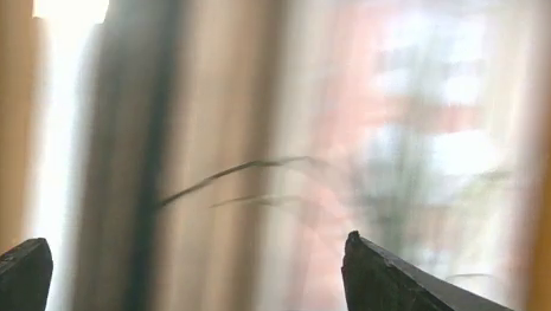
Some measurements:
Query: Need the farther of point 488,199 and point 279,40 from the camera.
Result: Point 488,199
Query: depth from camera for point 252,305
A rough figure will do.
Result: Roughly 0.27 metres
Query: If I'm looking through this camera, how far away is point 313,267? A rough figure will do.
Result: Roughly 0.28 metres
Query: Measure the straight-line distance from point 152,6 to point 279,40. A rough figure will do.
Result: Roughly 0.07 metres
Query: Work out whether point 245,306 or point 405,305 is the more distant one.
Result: Point 245,306
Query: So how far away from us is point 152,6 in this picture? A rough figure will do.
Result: Roughly 0.25 metres
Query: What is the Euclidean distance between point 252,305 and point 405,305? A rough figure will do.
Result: Roughly 0.17 metres
